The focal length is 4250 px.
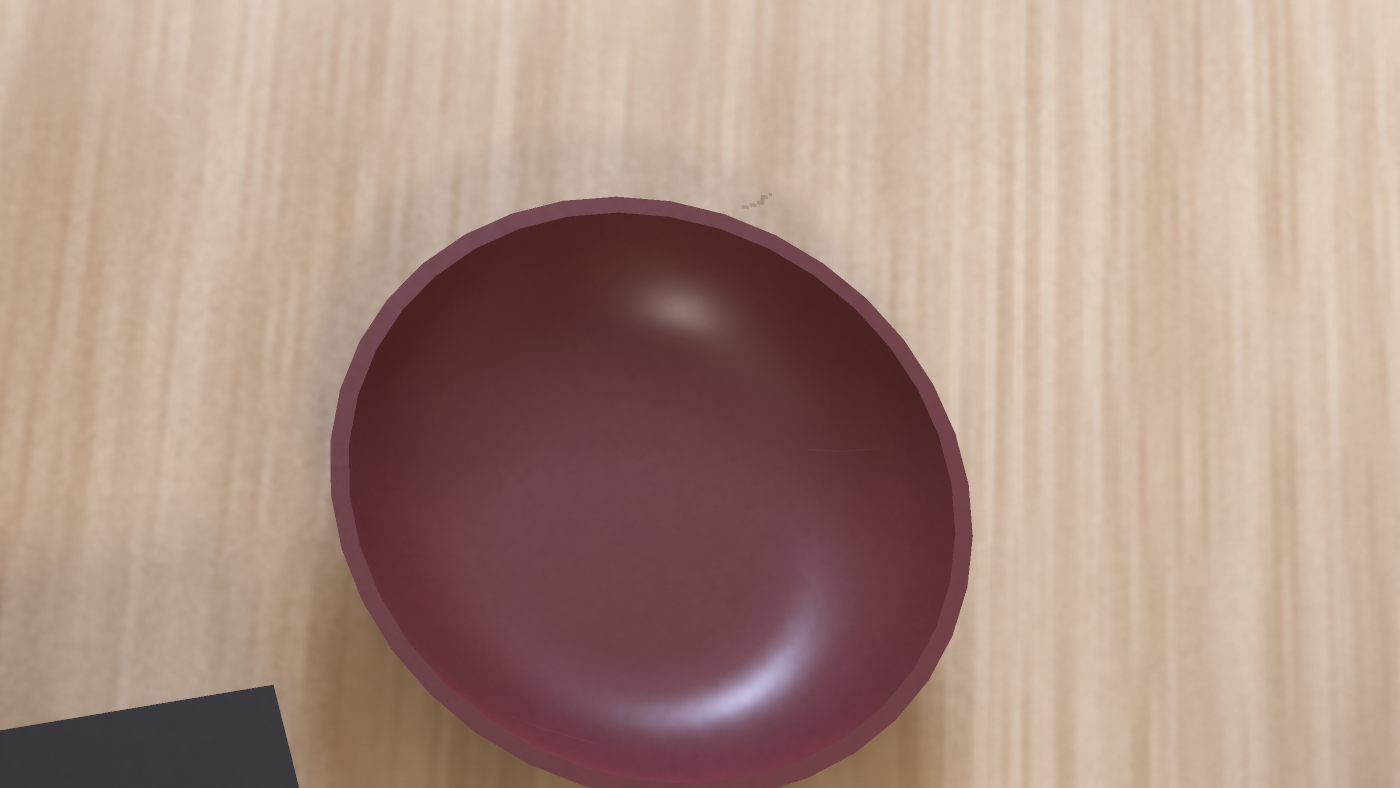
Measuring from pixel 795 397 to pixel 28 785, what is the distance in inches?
6.39

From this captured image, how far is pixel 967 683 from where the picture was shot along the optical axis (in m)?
0.711

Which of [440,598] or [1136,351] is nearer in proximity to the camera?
[440,598]

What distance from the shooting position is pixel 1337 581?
0.738 metres

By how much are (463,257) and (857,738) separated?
0.335 feet

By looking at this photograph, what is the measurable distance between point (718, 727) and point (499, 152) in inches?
4.41

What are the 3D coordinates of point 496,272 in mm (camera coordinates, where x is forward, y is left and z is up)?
(703, 34, 20)

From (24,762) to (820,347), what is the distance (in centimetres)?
16.6

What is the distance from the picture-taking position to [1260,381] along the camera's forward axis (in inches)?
29.62

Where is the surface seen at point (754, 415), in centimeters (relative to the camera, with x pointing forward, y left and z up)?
(71.7, -0.9, -0.4)

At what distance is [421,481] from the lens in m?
0.694

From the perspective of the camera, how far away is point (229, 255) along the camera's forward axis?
71.1 centimetres

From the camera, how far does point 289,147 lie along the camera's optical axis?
2.372 feet

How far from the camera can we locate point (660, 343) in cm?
71.7

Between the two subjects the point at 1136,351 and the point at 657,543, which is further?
the point at 1136,351

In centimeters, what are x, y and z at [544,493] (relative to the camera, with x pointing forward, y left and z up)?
(70.2, 2.6, -1.6)

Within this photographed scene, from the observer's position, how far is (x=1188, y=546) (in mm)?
734

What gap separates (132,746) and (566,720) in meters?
0.086

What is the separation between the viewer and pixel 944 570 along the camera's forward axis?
0.696 m

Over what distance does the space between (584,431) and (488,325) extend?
0.024m
